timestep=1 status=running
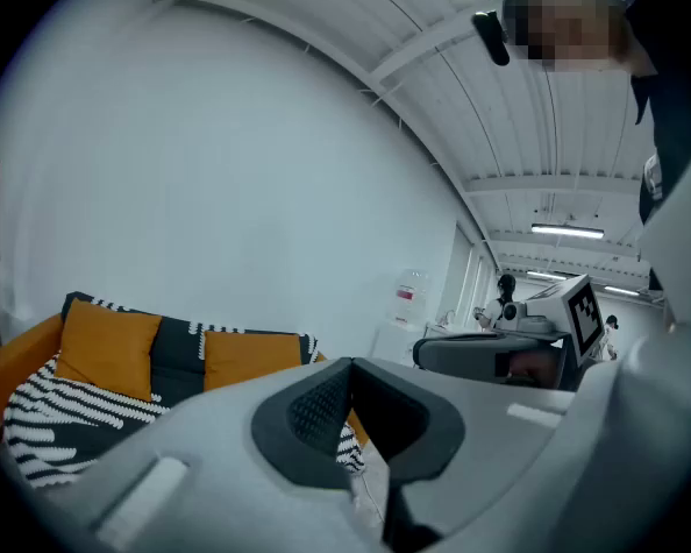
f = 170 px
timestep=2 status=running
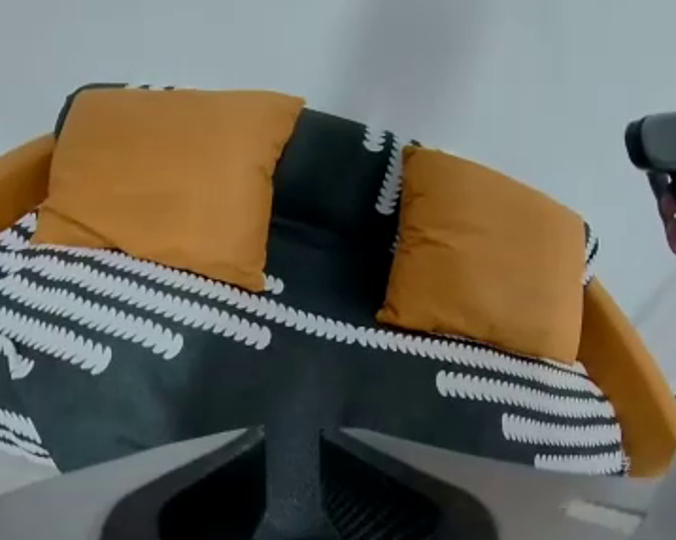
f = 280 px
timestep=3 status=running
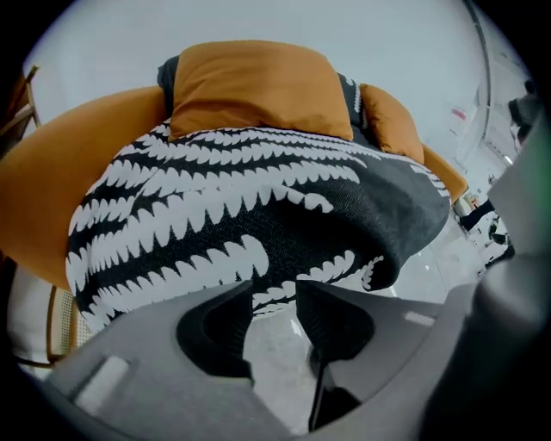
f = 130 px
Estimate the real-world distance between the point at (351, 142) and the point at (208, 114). about 0.40 m
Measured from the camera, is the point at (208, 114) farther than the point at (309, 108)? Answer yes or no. no
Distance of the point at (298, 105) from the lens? about 0.26 m
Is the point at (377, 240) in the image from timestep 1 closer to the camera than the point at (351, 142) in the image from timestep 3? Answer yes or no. no
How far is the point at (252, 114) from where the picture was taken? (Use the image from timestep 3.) about 0.25 m
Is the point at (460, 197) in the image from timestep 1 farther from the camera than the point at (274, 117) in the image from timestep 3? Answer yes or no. yes
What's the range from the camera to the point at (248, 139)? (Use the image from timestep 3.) about 0.21 m
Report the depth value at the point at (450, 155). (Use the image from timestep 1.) about 1.95 m
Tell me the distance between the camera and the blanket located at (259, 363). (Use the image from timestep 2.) about 0.39 m
